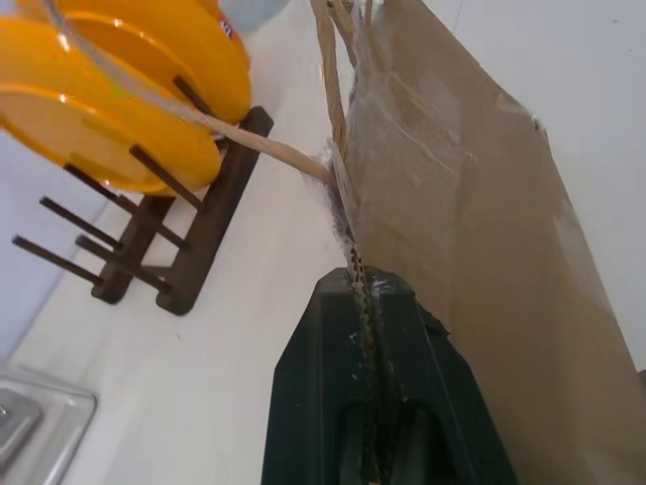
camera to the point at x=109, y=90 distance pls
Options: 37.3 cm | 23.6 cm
23.6 cm
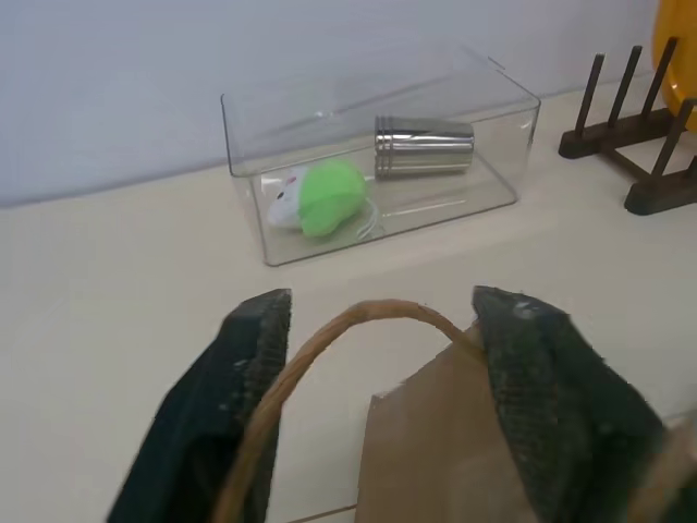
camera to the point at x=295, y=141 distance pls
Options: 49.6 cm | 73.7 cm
49.6 cm
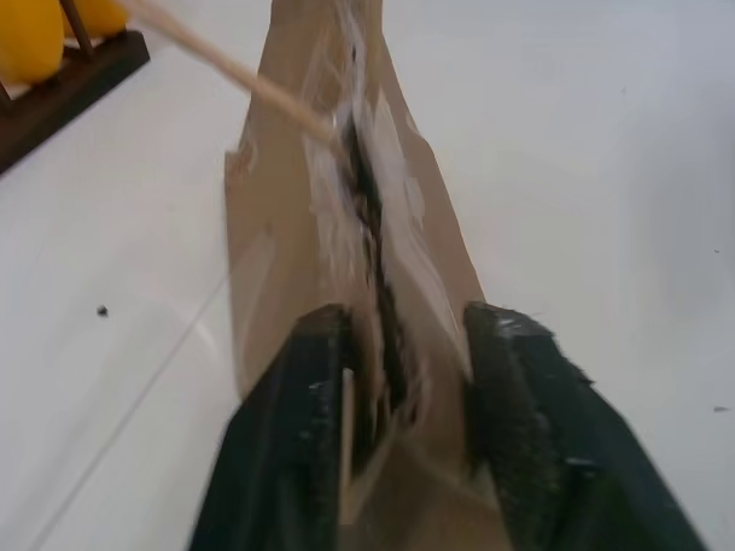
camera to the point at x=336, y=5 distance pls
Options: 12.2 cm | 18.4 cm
12.2 cm
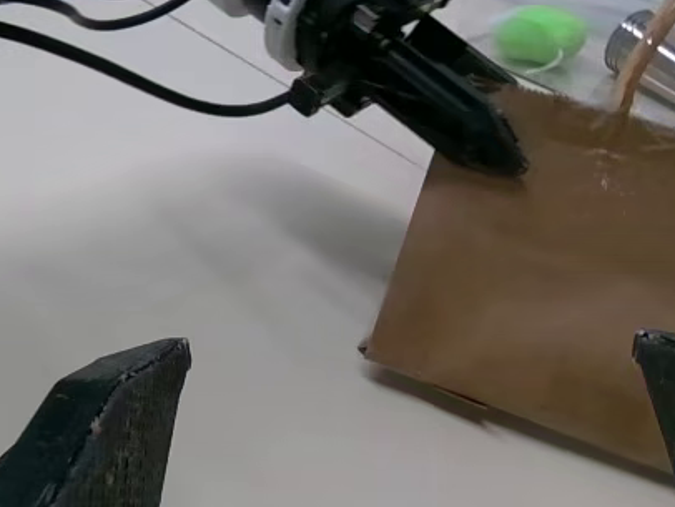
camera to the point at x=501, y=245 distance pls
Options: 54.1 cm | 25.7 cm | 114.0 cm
25.7 cm
